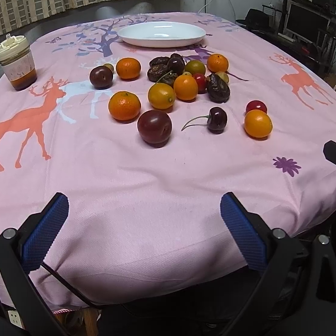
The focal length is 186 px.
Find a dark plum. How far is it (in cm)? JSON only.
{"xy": [154, 127], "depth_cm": 19.6}
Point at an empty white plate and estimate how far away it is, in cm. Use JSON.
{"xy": [162, 33], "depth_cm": 52.0}
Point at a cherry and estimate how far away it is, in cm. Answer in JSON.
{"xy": [218, 119], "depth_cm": 20.8}
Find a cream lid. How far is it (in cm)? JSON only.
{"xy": [12, 47], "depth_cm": 28.0}
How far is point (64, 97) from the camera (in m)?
0.300
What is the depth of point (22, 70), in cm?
32.4
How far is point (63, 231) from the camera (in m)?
0.135
